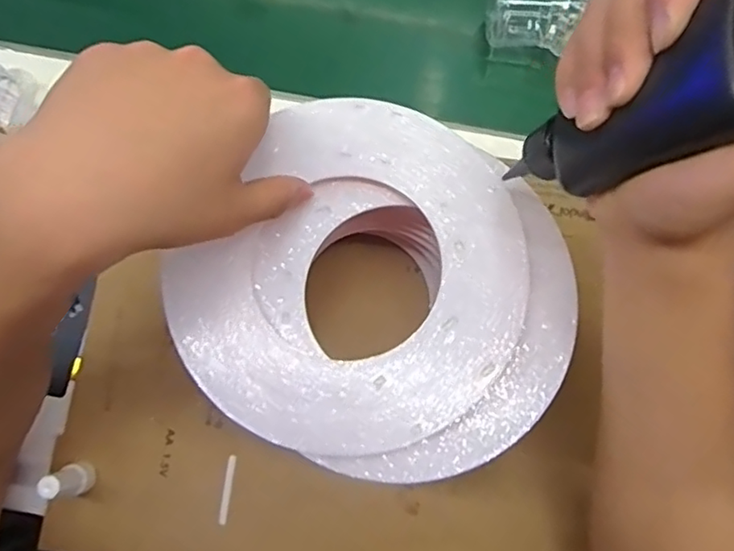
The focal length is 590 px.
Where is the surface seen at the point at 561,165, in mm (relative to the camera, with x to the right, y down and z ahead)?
(84, -48, 257)

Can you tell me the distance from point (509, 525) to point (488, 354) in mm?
150

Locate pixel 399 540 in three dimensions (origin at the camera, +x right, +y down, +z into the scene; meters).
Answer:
(0.022, 0.177, 0.398)

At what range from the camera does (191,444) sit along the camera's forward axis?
1.358 ft

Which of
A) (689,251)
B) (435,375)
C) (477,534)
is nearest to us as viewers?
(689,251)

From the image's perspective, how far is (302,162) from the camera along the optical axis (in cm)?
33.1

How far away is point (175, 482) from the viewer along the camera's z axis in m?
0.408

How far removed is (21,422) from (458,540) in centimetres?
28.2

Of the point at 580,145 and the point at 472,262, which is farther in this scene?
the point at 472,262

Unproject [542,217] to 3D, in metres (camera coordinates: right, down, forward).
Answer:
(0.098, -0.032, 0.333)

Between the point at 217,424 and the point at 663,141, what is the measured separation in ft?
1.087

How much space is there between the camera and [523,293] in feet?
1.058

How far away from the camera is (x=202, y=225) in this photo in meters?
0.263

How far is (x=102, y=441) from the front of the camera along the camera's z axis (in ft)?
1.340

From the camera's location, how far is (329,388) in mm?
311

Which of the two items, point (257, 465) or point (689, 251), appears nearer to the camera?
point (689, 251)

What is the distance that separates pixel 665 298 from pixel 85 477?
361 mm

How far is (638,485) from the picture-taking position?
310 mm

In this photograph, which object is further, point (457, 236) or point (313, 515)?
point (313, 515)

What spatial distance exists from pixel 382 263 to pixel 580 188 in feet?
0.679

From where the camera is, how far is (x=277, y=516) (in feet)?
1.304

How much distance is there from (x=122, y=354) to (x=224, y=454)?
0.329 ft

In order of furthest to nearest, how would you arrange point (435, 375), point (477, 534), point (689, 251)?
point (477, 534) > point (435, 375) > point (689, 251)
